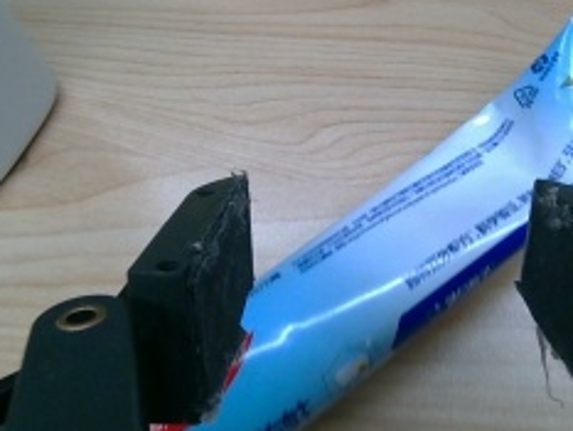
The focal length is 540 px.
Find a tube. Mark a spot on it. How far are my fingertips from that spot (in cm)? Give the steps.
Where the fingertips would meet: at (388, 230), depth ≈ 11.2 cm
Tube: at (441, 249), depth ≈ 14.0 cm
Ahead = object depth − fingertip depth = 14.0 − 11.2 = 2.8 cm
Right of the fingertips ≈ 1.6 cm
Down from the fingertips ≈ 0.7 cm
Distance = √(ahead² + right² + down²) = √(2.8² + 1.6² + 0.7²) = 3.3 cm
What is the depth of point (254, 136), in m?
0.203
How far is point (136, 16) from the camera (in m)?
0.236
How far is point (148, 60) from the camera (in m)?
0.223
